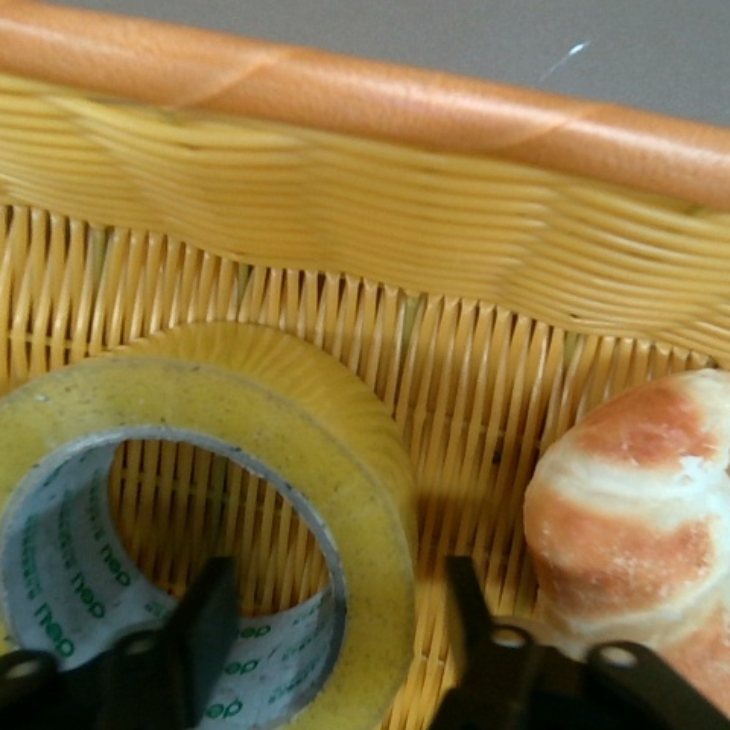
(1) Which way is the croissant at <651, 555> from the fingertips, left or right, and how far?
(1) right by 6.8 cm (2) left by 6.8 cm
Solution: 1
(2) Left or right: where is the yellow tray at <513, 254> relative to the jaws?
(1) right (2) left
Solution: 1
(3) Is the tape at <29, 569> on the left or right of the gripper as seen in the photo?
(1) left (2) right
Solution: 1
